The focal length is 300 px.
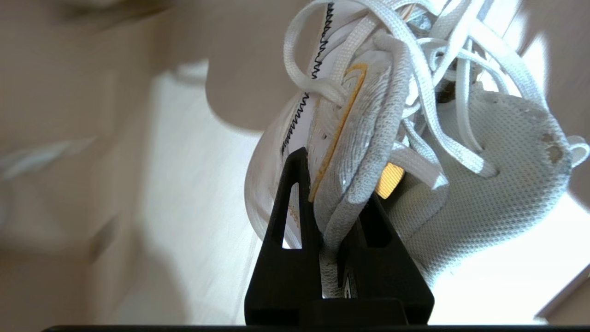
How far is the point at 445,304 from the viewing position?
1.774 ft

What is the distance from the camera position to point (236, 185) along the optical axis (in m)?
0.354

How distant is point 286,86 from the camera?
0.299 metres

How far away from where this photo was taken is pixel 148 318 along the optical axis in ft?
1.519

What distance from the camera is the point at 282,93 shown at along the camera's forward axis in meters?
0.303

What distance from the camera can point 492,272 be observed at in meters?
0.511
